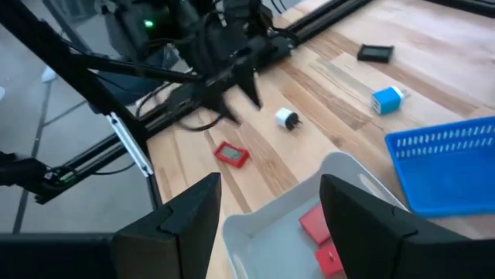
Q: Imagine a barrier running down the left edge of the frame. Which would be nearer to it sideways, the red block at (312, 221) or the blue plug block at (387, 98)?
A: The red block.
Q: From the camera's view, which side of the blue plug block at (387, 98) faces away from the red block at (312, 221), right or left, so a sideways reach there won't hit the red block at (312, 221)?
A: Right.
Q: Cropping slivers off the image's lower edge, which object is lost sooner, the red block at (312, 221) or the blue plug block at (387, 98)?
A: The red block.
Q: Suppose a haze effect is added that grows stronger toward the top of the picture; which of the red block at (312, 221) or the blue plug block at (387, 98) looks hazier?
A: The blue plug block.
